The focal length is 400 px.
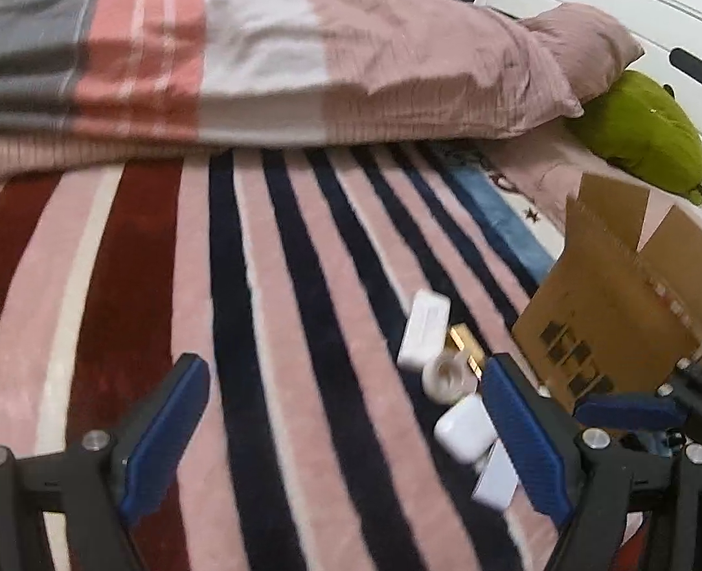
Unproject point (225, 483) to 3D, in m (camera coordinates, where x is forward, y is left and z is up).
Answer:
(0.210, 0.075, -0.121)

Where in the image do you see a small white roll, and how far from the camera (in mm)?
(449, 374), 310 mm

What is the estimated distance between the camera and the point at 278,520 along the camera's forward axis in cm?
20.4

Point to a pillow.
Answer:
(580, 45)

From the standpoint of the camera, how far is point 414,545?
21.1cm

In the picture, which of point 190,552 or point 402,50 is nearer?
point 190,552

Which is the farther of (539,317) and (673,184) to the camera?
(673,184)

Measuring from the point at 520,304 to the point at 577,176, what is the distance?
0.311 meters

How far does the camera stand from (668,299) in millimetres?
185

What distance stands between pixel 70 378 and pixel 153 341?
7.1 cm

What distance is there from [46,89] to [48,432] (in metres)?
0.363

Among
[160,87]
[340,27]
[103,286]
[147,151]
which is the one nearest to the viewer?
[103,286]

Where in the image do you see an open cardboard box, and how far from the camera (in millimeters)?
(625, 322), 237 millimeters

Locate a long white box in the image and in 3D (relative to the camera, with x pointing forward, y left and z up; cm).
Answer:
[425,329], at (33.3, -6.3, -3.8)

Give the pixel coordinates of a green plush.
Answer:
(644, 128)

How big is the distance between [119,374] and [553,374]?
0.350 meters

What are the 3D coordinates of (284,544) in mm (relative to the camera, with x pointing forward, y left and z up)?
(194, 38, -152)

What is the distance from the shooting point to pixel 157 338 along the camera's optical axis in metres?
0.267

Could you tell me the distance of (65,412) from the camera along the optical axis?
200 mm

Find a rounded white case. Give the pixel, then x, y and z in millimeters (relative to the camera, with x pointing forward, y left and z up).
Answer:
[468, 432], at (268, -85, -108)

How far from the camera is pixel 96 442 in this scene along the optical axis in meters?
0.067

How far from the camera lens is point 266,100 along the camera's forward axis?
0.435 m

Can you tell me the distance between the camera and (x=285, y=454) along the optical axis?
9.32 inches
